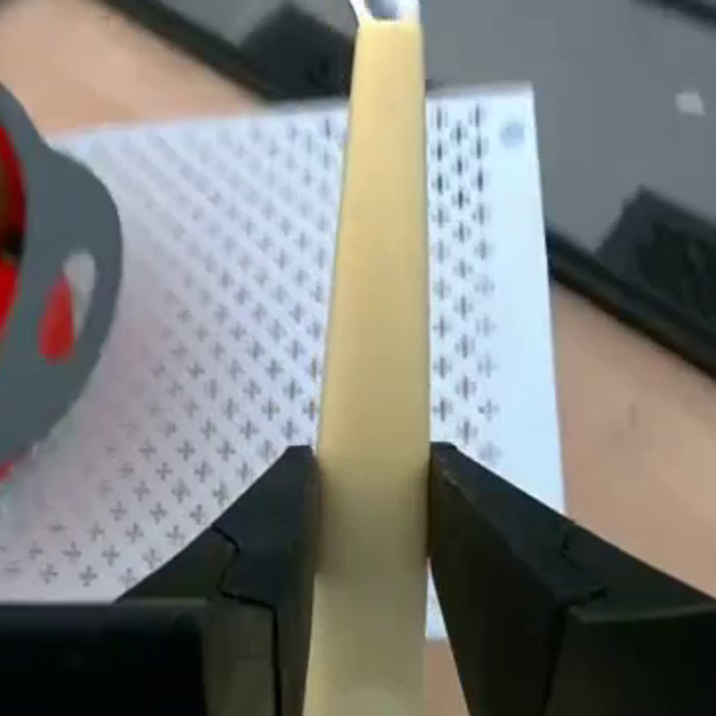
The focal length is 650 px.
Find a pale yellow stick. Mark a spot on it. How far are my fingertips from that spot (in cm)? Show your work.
Where the fingertips would meet: at (366, 473), depth: about 10.9 cm
Pale yellow stick: at (370, 319), depth: about 10.7 cm
Forward = object depth - fingertip depth = 10.7 - 10.9 = -0.2 cm
Right of the fingertips: about 0.1 cm
Down from the fingertips: about -2.6 cm
Total distance = sqrt(forward^2 + right^2 + down^2) = sqrt((-0.2)^2 + 0.1^2 + (-2.6)^2) = 2.6 cm
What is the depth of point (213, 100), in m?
0.487
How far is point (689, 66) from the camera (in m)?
1.353
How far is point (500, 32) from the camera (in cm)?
148.5
